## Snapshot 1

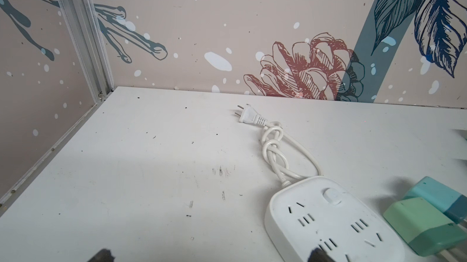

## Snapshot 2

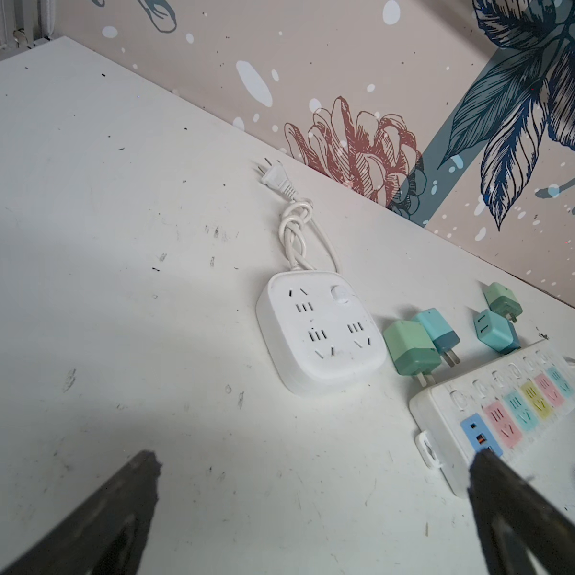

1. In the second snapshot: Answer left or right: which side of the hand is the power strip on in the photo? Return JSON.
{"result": "right"}
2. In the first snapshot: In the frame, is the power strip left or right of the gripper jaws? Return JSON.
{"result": "right"}
